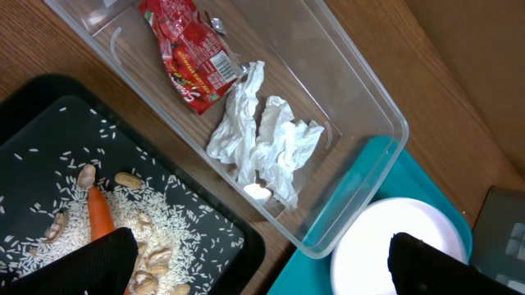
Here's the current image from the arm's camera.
* **measured fingertip distance to the black tray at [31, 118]:** 26.6 cm.
* **the red snack wrapper relative offset (hand frame):** Left: 6.9 cm, up: 3.0 cm, forward: 22.1 cm.
* **end effector tip to the tissue at [232, 142] distance:** 20.8 cm.
* **L/R offset from the gripper to the carrot at [102, 226]:** Left: 14.7 cm.
